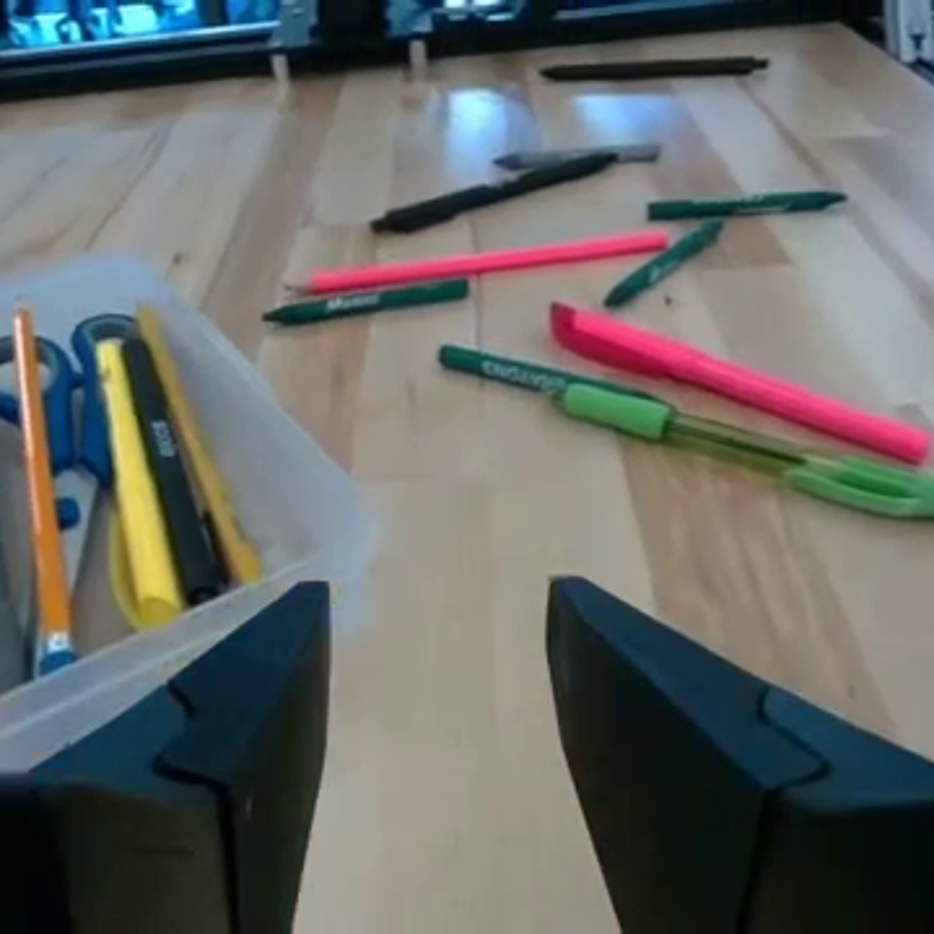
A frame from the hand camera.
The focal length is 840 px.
**If the black pen located at 421,216 were moved halfway toward the blue-handled scissors located at 81,457, would it then be right of the blue-handled scissors located at 81,457 in the camera's view?
A) yes B) no**
A

**If the arm slides the yellow marker located at 237,548 to the left in the image, does that move it toward or away from the black pen located at 421,216?
A) toward B) away from**
B

**If the blue-handled scissors located at 81,457 were nudged slightly leftward in the image, would it get farther sideways from the yellow marker located at 237,548?
A) yes B) no**
A

**If the camera fired its flash, would the green pen located at 341,307 catch less of that light than the yellow marker located at 237,548?
A) no B) yes**
B

